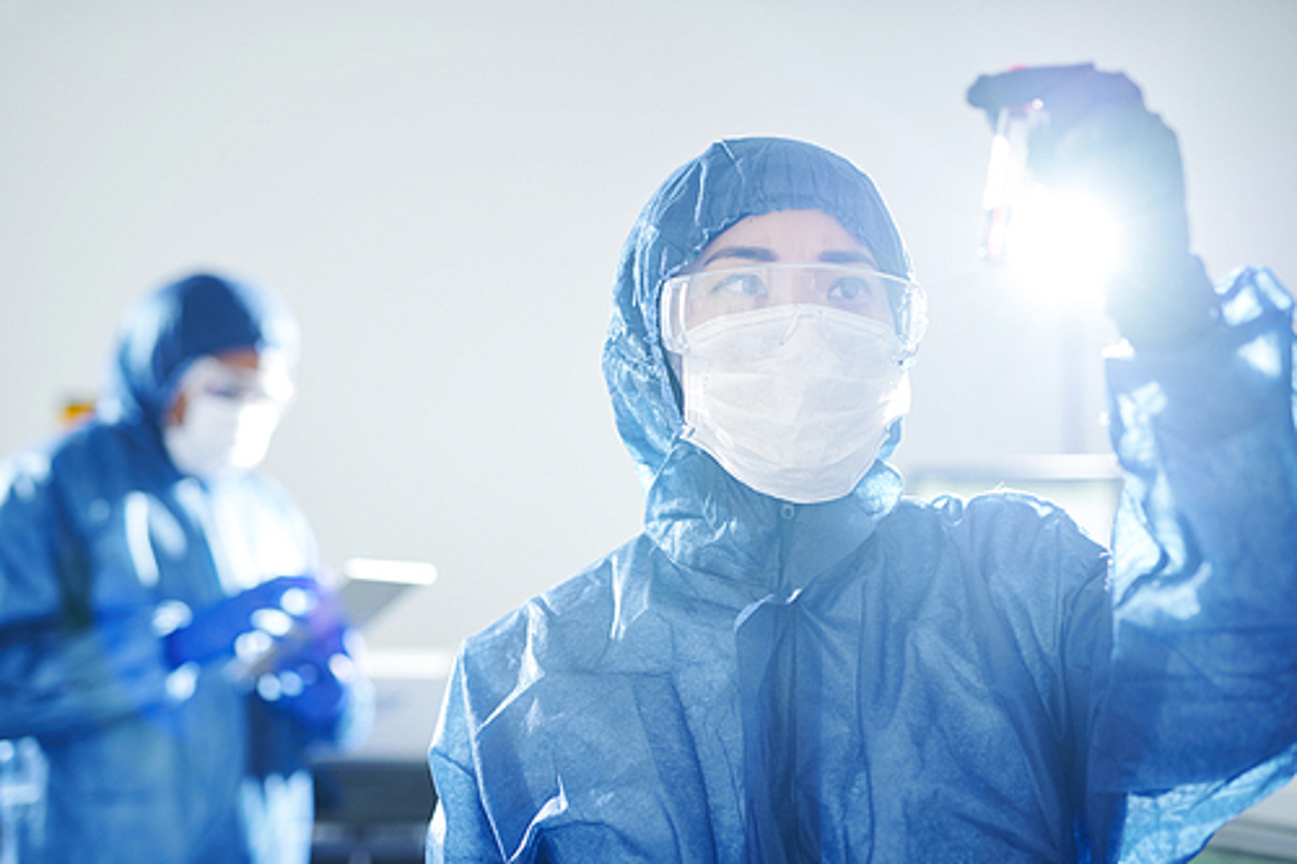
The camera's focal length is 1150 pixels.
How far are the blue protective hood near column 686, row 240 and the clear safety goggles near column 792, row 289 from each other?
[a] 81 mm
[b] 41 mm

[a]

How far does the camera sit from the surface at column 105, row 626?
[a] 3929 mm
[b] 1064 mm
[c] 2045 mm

[b]

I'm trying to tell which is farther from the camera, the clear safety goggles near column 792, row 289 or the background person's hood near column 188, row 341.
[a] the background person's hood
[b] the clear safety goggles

[a]

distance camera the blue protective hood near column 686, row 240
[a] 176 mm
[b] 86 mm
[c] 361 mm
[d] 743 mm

[d]

